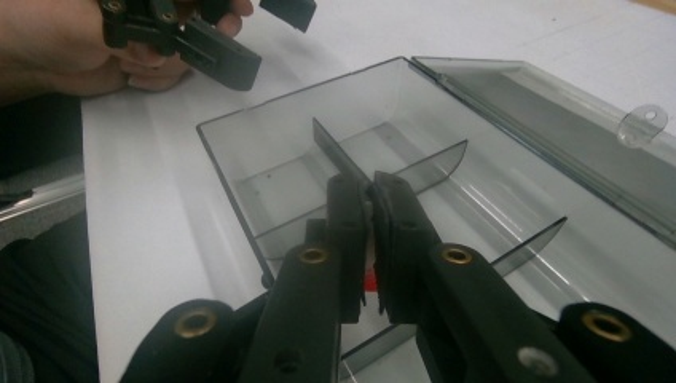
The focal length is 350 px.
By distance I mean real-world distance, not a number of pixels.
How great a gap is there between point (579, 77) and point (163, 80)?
12.22 inches

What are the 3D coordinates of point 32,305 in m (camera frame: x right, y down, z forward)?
(-0.217, 0.081, 0.245)

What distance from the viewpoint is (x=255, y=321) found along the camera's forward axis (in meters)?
0.066

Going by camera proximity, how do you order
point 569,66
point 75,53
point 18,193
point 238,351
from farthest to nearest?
point 18,193, point 569,66, point 75,53, point 238,351

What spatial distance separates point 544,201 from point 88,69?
0.962 feet

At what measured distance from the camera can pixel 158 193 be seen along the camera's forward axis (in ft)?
0.654

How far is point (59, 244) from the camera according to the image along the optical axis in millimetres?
274

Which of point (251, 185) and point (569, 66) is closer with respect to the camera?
point (251, 185)

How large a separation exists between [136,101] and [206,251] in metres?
0.157

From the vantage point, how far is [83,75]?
9.48 inches

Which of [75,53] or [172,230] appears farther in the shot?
[75,53]

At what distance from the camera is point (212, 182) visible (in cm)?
20.2

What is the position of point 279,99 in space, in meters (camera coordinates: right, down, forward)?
(-0.029, -0.047, 0.177)

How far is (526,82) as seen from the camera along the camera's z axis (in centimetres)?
25.5

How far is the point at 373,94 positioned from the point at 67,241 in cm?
26.6

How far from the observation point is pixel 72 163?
47.48 inches

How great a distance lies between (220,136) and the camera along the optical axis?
0.176 m

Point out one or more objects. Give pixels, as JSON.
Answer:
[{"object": "box", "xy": [216, 150]}]
